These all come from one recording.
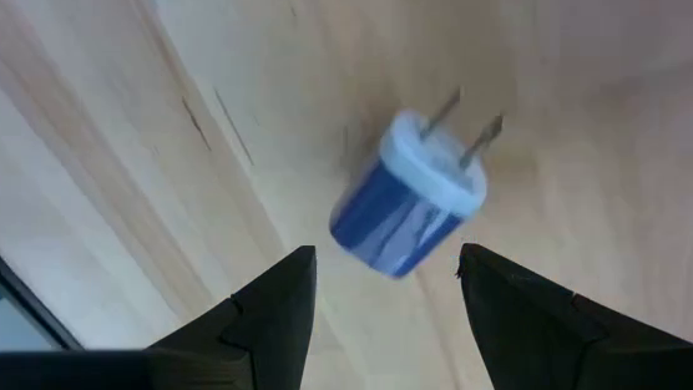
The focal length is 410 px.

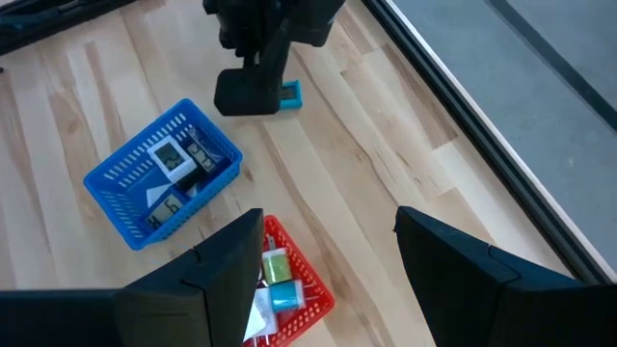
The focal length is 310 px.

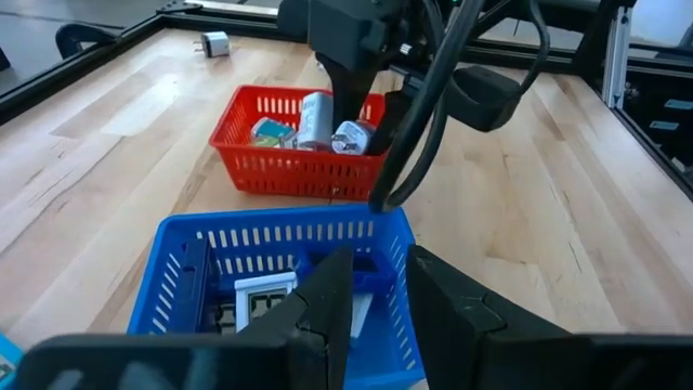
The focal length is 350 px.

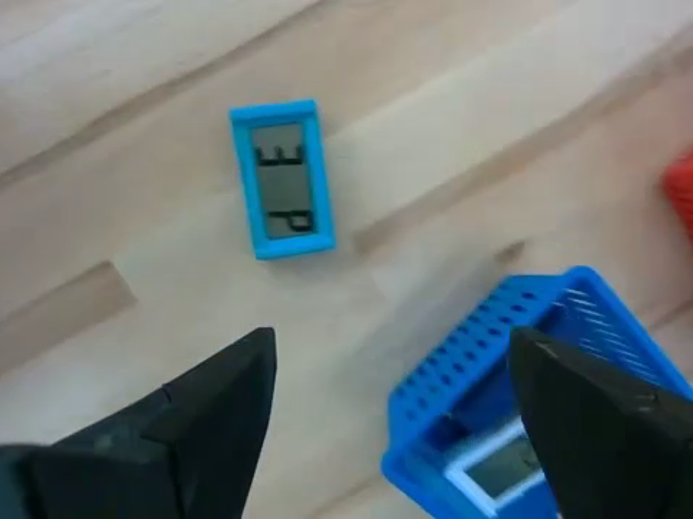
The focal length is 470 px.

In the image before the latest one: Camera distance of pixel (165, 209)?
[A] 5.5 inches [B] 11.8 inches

B

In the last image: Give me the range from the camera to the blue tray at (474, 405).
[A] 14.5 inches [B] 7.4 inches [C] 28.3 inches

B

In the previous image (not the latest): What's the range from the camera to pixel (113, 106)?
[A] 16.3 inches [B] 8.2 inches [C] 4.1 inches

A

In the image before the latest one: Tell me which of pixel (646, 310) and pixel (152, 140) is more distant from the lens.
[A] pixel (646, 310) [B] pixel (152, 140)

B

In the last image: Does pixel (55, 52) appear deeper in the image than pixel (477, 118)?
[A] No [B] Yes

A

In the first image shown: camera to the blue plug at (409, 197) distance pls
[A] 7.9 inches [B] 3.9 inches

B

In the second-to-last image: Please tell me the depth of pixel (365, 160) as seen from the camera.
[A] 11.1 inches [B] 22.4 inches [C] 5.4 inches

A

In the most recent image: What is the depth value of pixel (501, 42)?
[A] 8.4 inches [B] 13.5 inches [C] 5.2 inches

A

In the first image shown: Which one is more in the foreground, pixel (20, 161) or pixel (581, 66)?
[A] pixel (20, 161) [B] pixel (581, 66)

B

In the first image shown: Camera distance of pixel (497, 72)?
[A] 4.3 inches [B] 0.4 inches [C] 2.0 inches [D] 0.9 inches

A

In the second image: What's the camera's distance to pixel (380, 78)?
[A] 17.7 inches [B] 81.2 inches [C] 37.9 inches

A

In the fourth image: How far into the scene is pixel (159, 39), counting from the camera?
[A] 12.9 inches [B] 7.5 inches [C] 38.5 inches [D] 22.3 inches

B

